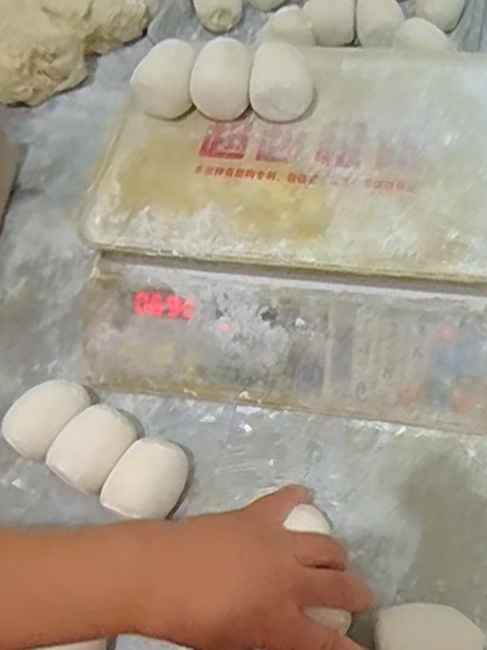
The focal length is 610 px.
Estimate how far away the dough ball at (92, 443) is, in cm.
46.3
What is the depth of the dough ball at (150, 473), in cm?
45.1
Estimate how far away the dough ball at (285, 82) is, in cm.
49.3
